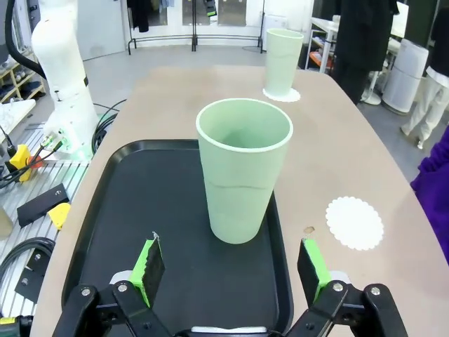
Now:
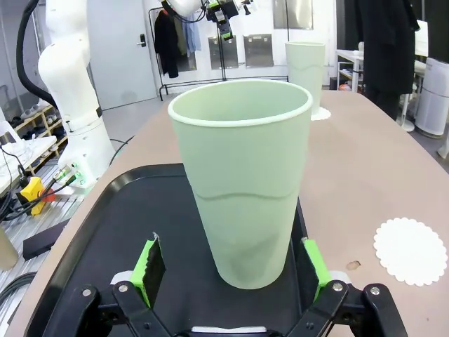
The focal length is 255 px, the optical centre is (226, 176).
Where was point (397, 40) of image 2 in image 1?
[374, 21]
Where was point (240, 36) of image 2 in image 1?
out of view
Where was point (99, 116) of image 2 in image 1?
[86, 85]
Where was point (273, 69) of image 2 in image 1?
[245, 29]
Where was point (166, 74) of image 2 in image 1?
[136, 28]
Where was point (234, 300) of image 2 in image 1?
[225, 252]
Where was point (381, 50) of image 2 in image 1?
[356, 28]
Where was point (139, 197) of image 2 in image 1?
[138, 169]
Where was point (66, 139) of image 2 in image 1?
[34, 95]
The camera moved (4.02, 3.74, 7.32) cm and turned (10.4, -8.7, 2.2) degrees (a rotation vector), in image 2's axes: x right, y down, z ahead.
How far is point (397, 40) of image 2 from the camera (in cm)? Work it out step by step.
In image 1: (374, 21)
Lens distortion: too large to triangulate
Estimated depth: about 132.9 cm
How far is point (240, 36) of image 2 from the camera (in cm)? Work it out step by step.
In image 1: out of view, so can't triangulate
Estimated depth: about 341.4 cm
